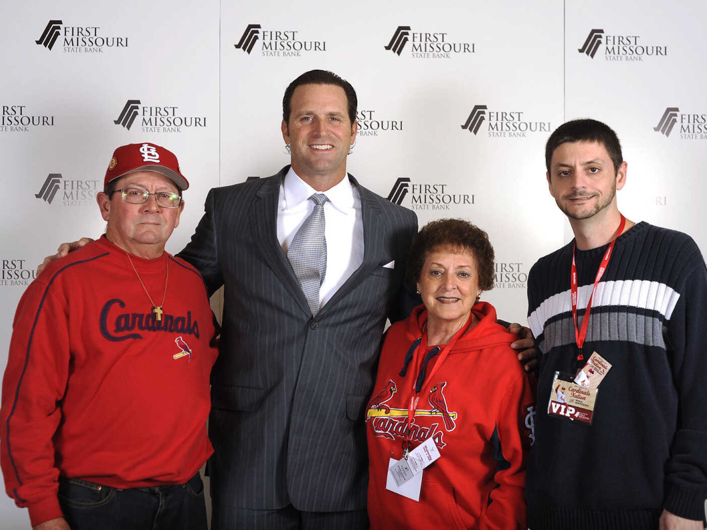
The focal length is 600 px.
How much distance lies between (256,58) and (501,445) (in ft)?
7.10

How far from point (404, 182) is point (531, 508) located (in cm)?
170

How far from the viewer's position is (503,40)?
2.98 metres

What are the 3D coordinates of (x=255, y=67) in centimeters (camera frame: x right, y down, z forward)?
(-48, -97, 297)

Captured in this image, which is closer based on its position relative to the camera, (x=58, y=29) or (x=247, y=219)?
(x=247, y=219)

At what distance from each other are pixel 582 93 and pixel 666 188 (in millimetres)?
645

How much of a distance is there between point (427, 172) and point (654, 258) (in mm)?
1496

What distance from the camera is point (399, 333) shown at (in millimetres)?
2094

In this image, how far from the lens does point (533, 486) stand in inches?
67.3

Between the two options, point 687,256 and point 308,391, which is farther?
point 308,391

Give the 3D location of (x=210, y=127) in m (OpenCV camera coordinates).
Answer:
(-0.70, -0.68, 2.97)

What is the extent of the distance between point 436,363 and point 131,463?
927 mm

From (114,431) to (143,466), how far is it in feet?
0.42

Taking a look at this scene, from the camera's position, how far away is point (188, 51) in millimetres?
2973

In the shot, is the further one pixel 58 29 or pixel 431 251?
pixel 58 29

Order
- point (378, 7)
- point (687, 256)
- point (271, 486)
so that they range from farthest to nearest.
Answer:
point (378, 7), point (271, 486), point (687, 256)

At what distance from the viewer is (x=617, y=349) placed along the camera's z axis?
162 cm

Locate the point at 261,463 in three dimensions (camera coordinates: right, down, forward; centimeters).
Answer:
(-29, 64, 194)

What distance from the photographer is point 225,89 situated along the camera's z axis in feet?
9.75

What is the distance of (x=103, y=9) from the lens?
299 cm

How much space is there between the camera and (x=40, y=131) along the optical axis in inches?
118

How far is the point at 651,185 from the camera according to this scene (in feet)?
9.88

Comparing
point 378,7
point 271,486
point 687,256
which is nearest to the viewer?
point 687,256
